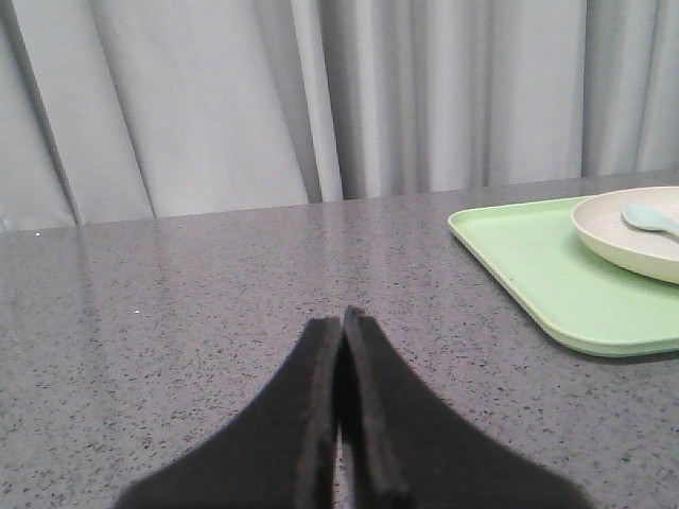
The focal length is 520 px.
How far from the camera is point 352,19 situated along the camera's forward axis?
59.8 centimetres

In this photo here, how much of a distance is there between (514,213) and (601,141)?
0.757 ft

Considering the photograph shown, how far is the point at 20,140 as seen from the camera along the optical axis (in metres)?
0.617

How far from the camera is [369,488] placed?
2.66 inches

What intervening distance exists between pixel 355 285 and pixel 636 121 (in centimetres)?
46.5

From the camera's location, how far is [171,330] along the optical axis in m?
0.366

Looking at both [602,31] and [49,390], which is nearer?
[49,390]

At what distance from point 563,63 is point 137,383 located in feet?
1.883

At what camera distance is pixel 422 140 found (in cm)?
66.2

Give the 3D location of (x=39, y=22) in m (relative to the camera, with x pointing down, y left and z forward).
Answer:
(-0.225, 0.325, 0.567)

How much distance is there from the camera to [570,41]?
613mm

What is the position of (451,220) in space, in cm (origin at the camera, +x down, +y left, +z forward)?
(-1.1, -10.8, 50.7)

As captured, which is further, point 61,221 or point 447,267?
point 61,221

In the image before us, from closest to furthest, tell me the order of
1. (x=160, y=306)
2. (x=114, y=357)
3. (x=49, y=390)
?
(x=49, y=390), (x=114, y=357), (x=160, y=306)

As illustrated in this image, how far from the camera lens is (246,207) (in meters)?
0.664

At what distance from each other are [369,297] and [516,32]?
0.401 metres

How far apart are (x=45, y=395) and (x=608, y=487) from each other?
294 mm

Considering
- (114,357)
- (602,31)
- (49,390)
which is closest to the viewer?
(49,390)

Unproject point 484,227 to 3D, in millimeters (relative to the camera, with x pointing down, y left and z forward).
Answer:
(-3, -140, 507)

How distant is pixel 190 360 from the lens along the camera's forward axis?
32.6cm

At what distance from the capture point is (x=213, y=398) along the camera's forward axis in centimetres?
28.5

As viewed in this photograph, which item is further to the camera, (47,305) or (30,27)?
(30,27)

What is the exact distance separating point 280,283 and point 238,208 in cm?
26.0
